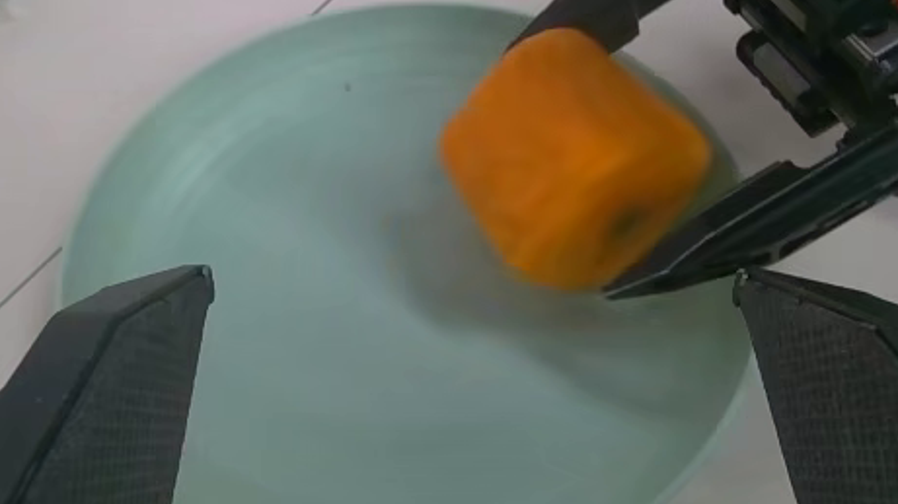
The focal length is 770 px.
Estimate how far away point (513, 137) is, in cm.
18.2
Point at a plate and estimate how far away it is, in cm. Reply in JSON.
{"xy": [289, 407], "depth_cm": 19.7}
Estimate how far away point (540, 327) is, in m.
0.21
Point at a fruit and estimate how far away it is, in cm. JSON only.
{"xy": [573, 164], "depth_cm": 16.8}
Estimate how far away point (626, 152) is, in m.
0.17
